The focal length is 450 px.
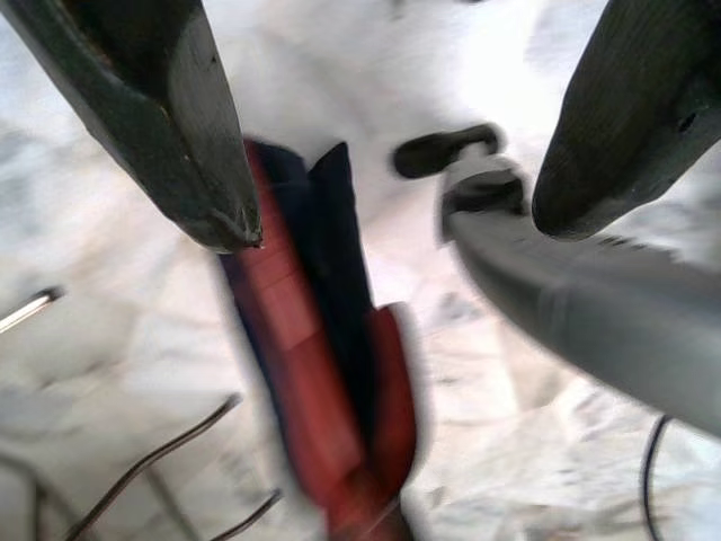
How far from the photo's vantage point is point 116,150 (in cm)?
6.2

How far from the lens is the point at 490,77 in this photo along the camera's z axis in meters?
0.680

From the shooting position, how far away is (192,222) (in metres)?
0.074

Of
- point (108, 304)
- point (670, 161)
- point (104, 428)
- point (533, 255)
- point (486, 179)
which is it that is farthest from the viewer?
point (104, 428)

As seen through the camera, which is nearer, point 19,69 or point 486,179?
point 486,179

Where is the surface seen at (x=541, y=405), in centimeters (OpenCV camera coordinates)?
(45.1, 32.3, 112.1)

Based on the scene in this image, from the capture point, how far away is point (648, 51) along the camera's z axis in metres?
0.065

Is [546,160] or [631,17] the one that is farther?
[546,160]

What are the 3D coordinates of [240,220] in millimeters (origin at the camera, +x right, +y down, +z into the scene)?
(-22, -10, 84)

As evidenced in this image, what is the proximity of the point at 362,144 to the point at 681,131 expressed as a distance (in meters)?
0.690

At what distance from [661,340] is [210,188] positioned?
0.729 ft

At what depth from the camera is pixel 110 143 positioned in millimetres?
61

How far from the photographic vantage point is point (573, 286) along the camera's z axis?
0.255 m

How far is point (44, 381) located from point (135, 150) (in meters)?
1.107

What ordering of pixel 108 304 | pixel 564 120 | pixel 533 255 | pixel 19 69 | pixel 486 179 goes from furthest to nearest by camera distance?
pixel 108 304 → pixel 19 69 → pixel 486 179 → pixel 533 255 → pixel 564 120

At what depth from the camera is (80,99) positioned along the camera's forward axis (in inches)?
2.24

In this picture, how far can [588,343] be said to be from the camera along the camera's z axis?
24.5 cm

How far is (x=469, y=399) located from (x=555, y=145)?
1.061 m

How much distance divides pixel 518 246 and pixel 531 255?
2.2 cm

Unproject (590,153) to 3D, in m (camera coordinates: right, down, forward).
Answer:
(0.041, -0.022, 0.080)

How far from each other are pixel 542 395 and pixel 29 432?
1.188 meters

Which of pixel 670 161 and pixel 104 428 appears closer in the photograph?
pixel 670 161

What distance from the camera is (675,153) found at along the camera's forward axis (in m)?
0.067
